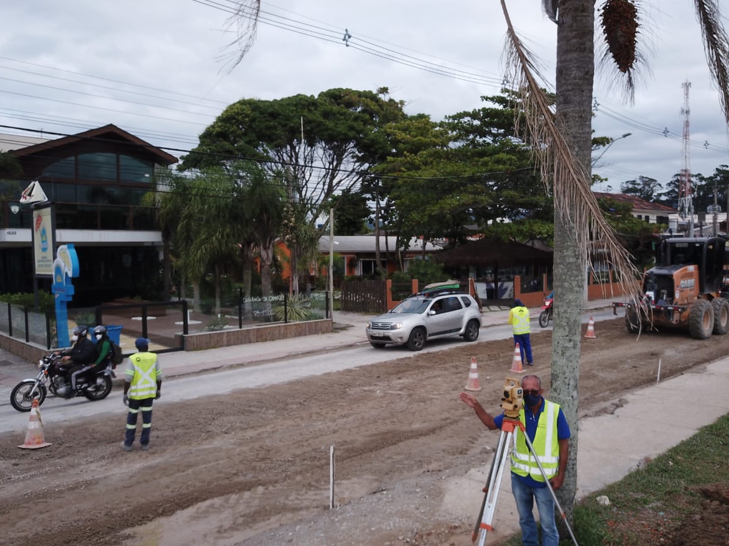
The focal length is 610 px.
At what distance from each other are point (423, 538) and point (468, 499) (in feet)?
3.39

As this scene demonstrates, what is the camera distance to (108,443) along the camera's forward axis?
373 inches

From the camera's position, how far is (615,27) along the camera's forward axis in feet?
18.5

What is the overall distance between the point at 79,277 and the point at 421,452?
88.1 feet

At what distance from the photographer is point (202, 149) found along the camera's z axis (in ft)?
106

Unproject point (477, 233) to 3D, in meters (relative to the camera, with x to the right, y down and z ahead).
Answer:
(6.12, -2.16, 33.30)

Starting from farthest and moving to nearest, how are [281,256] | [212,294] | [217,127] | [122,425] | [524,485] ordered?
[217,127] > [281,256] > [212,294] > [122,425] > [524,485]

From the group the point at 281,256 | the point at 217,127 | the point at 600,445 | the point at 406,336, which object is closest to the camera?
the point at 600,445

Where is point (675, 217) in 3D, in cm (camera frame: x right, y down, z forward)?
(3198, -570, 6297)

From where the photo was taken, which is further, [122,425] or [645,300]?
[122,425]

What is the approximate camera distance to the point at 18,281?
32.1 m

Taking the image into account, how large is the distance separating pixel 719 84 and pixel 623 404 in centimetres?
741

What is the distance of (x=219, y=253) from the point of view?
22217mm

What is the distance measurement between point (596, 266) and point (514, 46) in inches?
69.6

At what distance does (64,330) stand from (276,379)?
6.28 meters

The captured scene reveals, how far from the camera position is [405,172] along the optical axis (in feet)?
102

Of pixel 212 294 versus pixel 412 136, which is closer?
pixel 212 294

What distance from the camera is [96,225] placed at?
2853 cm

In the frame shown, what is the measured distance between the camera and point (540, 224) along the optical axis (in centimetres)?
2918

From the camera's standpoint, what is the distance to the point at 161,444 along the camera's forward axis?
9311mm

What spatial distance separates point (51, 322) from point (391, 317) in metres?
9.31

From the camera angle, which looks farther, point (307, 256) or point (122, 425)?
point (307, 256)

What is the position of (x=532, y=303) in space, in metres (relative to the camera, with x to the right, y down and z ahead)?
(8.99, 1.63, 32.84)
